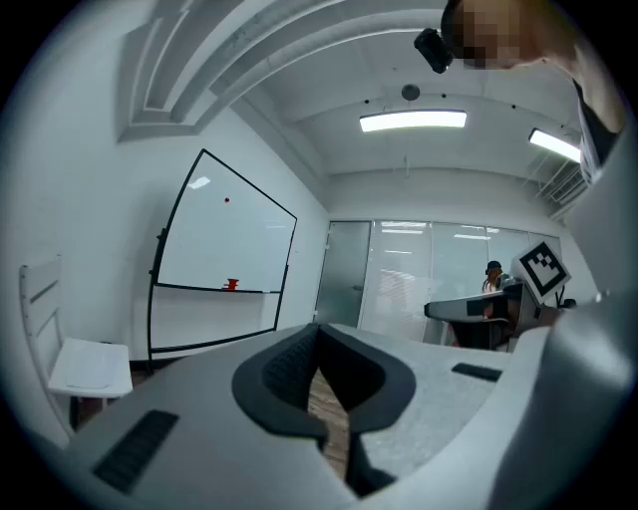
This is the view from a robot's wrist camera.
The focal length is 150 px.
The distance between the lens and the magnet @ column 226, row 200 is 0.97 m.
Compared with the spot at pixel column 220, row 239, the spot at pixel column 319, row 138 is farther from the lens by 1.38 m.
The camera is separated from the spot at pixel column 377, row 299 by 2.51 m.
The 3D distance between the spot at pixel column 319, row 138 and the magnet @ column 226, row 200 comes to 2.29 m.
The range from the camera to the spot at pixel column 325, row 115 is 1.84 m.
From the viewpoint of this photo, the spot at pixel column 195, row 317 is 1.06 m away.
The spot at pixel column 283, row 185 has a depth from the camera of 1.93 m.
The distance from the spot at pixel column 195, row 317 to the spot at pixel column 283, row 185 is 1.84 m.
